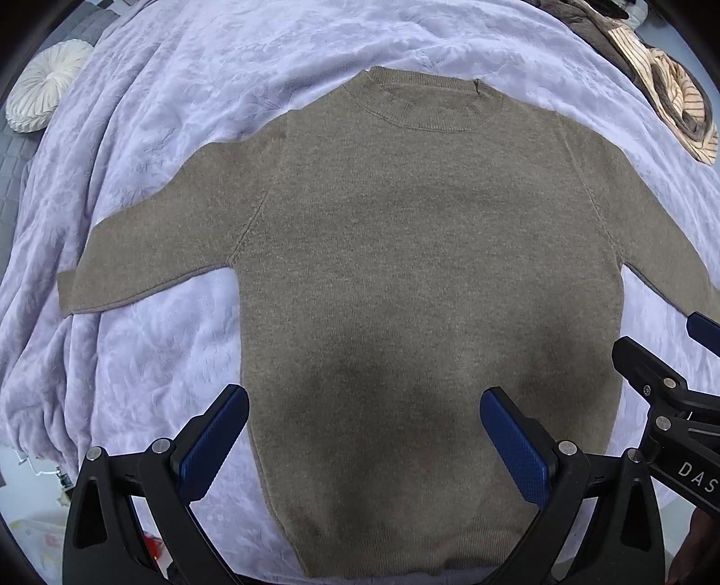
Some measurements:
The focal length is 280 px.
Relative to the spot at (x=450, y=440), the lilac bedspread at (x=171, y=135) is further back by 0.052 m.
Judging by eye, the spot at (x=156, y=171) is 0.267 m from the camera.
The brown sweater at (x=405, y=279) lies at roughly 0.236 m from the camera.
Along the camera's viewing axis, the spot at (x=340, y=134) is 0.238 m out.
The z-distance from the camera to the spot at (x=482, y=377) is 0.222 m.
